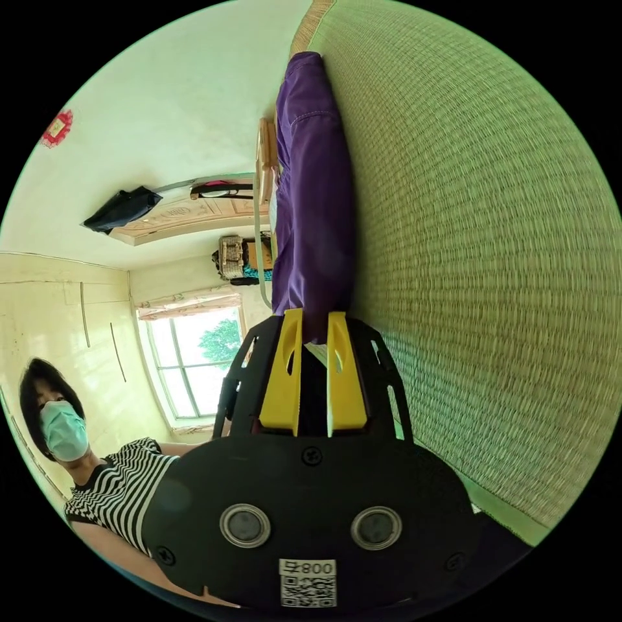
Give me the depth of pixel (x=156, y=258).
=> 228.4 centimeters
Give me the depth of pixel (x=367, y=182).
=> 16.0 centimeters
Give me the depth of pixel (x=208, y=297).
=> 292.5 centimeters
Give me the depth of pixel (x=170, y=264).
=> 262.4 centimeters
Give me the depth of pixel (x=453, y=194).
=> 7.7 centimeters
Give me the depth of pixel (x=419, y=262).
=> 11.8 centimeters
